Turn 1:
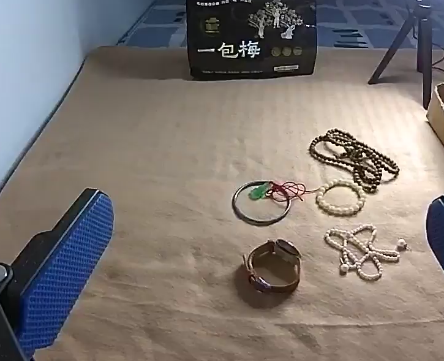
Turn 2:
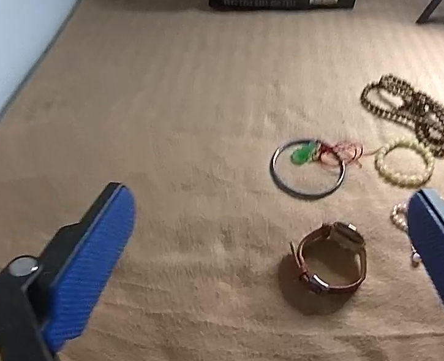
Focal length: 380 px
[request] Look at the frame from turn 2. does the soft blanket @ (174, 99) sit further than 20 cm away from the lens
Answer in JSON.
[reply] {"estimate": true}
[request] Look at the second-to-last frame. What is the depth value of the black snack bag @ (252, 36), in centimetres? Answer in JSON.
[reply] {"estimate_cm": 62.6}
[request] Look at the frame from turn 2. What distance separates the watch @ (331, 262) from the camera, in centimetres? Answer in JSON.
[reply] {"estimate_cm": 29.1}
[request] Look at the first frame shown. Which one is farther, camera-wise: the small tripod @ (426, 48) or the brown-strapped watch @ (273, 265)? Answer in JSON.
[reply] {"estimate": "small tripod"}
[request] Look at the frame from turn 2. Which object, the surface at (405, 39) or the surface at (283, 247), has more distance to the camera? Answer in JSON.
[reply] {"estimate": "surface at (405, 39)"}
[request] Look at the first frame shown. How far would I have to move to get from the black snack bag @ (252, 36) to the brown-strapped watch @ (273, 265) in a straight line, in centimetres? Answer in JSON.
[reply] {"estimate_cm": 41.3}
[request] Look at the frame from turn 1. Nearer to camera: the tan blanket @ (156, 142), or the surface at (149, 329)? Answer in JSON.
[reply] {"estimate": "surface at (149, 329)"}
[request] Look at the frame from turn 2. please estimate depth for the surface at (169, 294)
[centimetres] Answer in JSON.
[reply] {"estimate_cm": 28.8}
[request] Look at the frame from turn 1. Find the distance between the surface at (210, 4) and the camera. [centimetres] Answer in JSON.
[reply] {"estimate_cm": 59.7}
